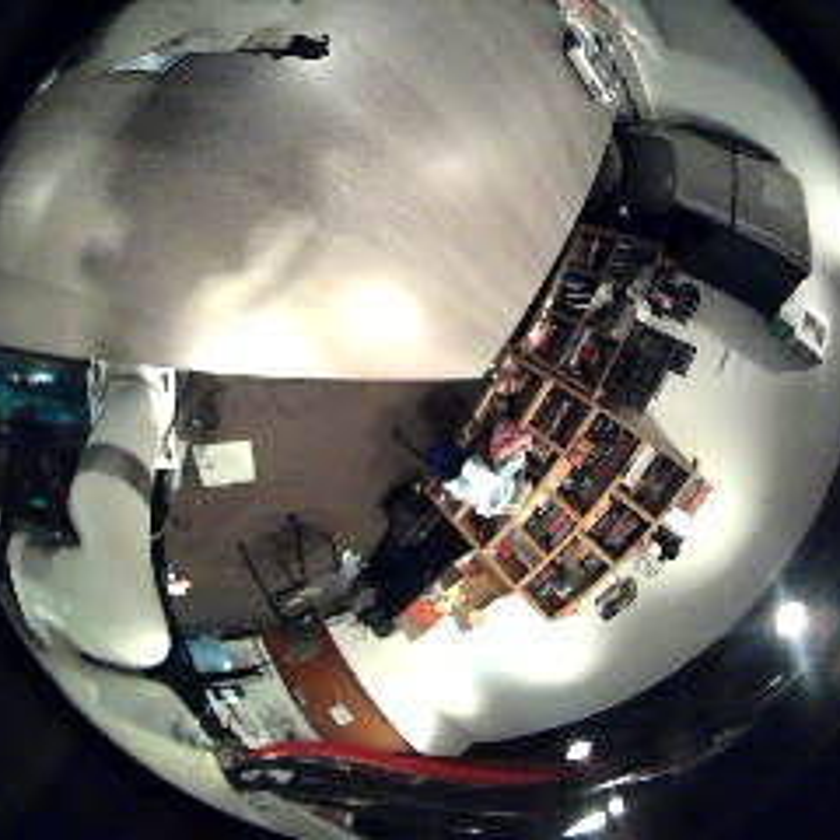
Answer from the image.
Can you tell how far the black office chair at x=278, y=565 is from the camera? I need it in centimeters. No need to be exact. Approx. 172 centimetres
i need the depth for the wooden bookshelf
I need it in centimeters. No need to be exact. Approx. 148 centimetres
